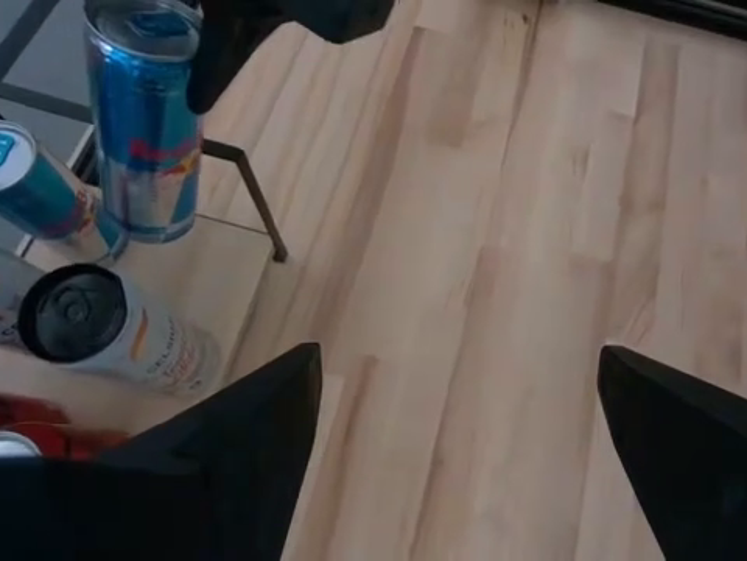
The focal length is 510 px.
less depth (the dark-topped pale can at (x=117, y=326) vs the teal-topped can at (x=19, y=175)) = the dark-topped pale can
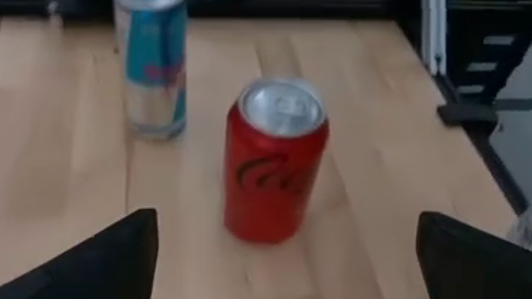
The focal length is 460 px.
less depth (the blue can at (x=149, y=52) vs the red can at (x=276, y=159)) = the red can
